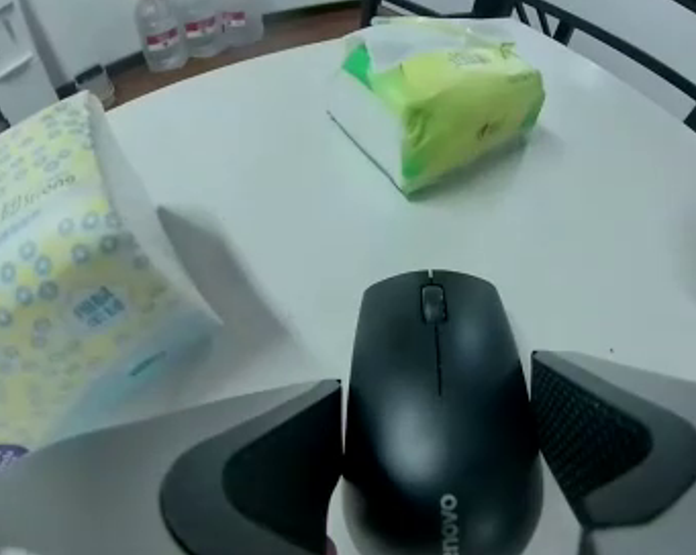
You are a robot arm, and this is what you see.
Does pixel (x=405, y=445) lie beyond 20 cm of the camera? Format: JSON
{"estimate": false}
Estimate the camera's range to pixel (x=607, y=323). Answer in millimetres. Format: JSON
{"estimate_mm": 140}
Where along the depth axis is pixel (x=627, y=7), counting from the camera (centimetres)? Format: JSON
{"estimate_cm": 178.0}
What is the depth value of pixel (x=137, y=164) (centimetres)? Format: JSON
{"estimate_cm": 19.3}
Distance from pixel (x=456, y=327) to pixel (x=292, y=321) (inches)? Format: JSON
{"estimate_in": 3.0}
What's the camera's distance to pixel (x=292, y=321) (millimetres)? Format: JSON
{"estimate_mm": 148}
